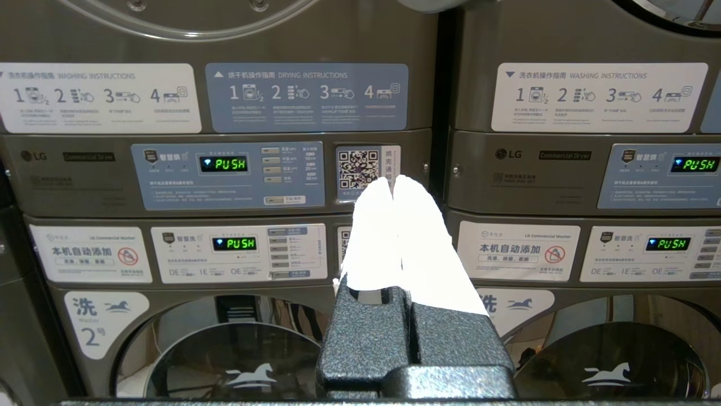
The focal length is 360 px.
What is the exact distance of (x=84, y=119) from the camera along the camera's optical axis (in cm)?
52.6

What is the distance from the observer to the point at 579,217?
0.590 meters

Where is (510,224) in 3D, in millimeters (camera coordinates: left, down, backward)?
(-241, 36, -599)

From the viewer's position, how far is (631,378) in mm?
751

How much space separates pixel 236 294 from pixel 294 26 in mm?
444

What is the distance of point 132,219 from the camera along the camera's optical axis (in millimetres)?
584

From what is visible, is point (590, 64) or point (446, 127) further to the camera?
point (446, 127)

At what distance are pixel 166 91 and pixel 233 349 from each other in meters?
0.483

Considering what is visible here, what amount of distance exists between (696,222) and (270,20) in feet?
2.410

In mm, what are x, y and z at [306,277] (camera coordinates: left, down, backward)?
(98, 131, -640)

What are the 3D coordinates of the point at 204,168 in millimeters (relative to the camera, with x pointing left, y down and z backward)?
(240, -51, -557)

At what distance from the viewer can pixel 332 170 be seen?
0.575 m

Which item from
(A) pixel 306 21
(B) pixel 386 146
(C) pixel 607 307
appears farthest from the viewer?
(C) pixel 607 307

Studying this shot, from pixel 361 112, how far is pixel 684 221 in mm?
556

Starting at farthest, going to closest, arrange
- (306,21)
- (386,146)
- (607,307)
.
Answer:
(607,307), (386,146), (306,21)

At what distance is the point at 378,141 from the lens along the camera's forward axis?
566mm

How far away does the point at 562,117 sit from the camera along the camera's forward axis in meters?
0.533

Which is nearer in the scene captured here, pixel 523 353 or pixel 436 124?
pixel 436 124

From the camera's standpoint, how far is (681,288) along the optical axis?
64.8 cm

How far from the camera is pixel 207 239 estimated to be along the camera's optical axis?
602 mm

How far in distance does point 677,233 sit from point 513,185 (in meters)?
0.299

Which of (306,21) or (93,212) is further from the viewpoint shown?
(93,212)

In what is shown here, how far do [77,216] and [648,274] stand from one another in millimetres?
960
